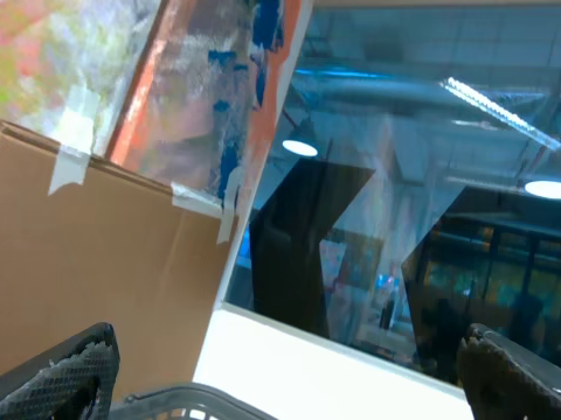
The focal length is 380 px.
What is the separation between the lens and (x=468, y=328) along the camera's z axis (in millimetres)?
811

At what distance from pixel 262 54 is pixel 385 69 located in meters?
0.309

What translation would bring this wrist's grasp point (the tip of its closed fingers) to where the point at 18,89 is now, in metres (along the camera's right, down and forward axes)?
(-0.334, -0.188, 0.387)

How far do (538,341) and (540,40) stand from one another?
0.653 metres

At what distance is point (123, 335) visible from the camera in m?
0.719

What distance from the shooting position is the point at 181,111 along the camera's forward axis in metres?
0.736

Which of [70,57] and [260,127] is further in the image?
[260,127]

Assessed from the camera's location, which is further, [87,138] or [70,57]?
[87,138]

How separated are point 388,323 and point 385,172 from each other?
358mm

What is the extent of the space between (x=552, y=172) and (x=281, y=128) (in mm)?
641

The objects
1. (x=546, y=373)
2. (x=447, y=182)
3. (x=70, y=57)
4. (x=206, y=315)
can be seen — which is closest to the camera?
(x=546, y=373)

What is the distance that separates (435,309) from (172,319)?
1.919 feet

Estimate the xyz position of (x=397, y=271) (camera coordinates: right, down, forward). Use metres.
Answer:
(0.273, 0.143, 0.881)

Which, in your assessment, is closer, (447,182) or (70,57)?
(70,57)

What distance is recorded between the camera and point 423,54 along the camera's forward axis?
0.916 meters

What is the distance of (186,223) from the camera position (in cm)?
81.5

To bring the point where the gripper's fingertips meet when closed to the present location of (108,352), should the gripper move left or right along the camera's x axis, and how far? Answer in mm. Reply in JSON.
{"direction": "left", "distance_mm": 42}

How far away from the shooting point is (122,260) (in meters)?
0.681

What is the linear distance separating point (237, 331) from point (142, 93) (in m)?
0.600

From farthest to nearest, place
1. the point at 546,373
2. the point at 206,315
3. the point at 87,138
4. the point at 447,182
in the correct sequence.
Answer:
the point at 206,315, the point at 447,182, the point at 87,138, the point at 546,373

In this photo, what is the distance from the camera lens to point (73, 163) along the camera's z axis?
564mm

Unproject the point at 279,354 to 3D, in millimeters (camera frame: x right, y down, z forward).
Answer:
(-2, 341, 894)

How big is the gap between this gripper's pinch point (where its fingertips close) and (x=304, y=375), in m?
0.841

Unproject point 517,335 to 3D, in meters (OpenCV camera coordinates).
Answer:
(0.494, 0.263, 0.780)

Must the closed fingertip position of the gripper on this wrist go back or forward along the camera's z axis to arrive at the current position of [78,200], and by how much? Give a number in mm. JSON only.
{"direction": "forward", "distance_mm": 489}

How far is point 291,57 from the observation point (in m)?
1.059

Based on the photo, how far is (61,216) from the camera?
1.853 ft
